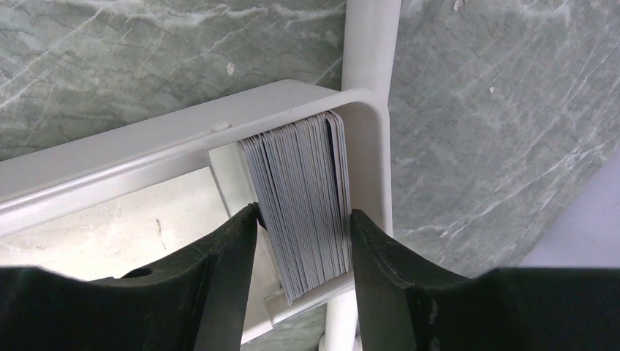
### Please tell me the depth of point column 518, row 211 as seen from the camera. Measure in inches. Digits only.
13.5

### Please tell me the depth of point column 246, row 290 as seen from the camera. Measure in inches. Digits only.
4.7

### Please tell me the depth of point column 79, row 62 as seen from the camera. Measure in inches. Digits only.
4.8

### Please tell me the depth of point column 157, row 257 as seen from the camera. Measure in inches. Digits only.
6.7

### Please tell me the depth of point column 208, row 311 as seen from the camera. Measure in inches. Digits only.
3.1

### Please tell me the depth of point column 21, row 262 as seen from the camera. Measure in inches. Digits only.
5.6

